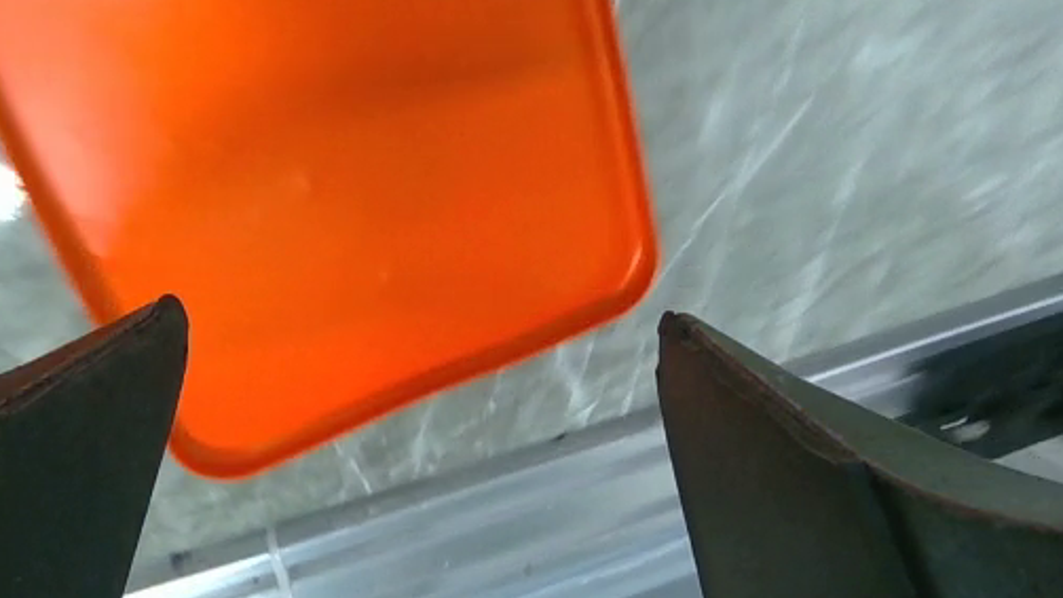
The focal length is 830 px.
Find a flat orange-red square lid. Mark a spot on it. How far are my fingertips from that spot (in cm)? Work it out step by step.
Where the fingertips would meet: at (418, 325), depth ≈ 14.9 cm
Flat orange-red square lid: at (309, 119), depth ≈ 25.9 cm
Ahead = object depth - fingertip depth = 25.9 - 14.9 = 11.0 cm
Right of the fingertips ≈ -3.8 cm
Down from the fingertips ≈ -5.1 cm
Straight-line distance = √(ahead² + right² + down²) = √(11.0² + (-3.8)² + (-5.1)²) = 12.7 cm
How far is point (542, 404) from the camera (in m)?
0.328
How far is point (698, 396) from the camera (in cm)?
12.5
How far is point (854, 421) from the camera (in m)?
0.094
